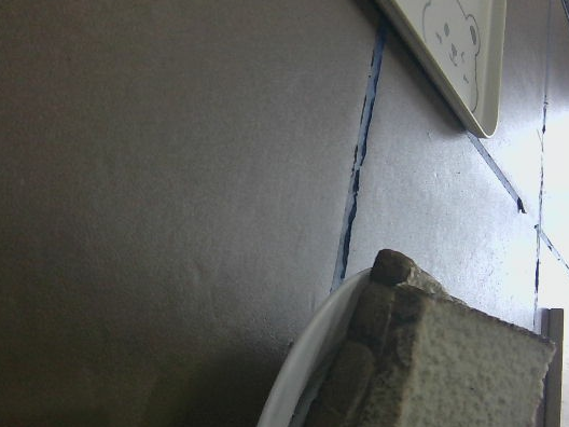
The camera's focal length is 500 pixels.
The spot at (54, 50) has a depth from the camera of 147 mm.
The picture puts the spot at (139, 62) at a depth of 169 mm.
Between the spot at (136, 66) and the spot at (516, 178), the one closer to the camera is the spot at (136, 66).
